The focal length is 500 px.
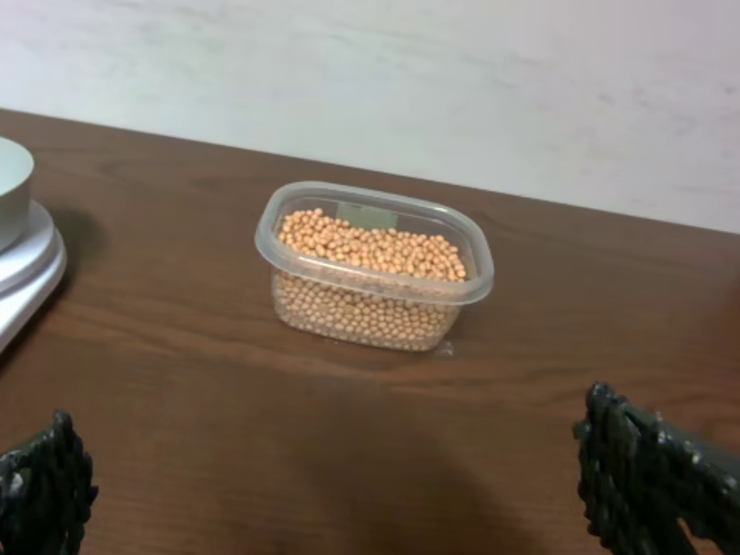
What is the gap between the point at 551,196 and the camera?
639 millimetres

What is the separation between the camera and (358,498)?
26.4 centimetres

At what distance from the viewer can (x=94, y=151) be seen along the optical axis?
1.691 feet

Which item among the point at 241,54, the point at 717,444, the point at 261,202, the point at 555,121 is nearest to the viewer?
the point at 717,444

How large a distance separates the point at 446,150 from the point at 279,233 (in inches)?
12.77

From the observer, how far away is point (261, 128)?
58.0cm

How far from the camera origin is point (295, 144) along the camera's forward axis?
1.940 ft

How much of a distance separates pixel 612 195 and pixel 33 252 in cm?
61.9

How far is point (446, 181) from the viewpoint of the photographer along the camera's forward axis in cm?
62.4

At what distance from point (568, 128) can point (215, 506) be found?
1.771 feet

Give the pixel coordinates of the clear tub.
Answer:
(373, 315)

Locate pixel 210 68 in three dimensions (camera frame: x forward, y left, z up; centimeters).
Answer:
(53.9, 17.8, 23.3)

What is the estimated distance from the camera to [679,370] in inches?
16.32

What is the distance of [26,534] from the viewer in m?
0.077

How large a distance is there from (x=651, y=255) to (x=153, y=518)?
557mm

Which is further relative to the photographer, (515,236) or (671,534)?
(515,236)

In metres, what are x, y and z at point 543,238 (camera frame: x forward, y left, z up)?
(0.558, -0.184, 0.042)

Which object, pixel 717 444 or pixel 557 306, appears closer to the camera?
pixel 717 444
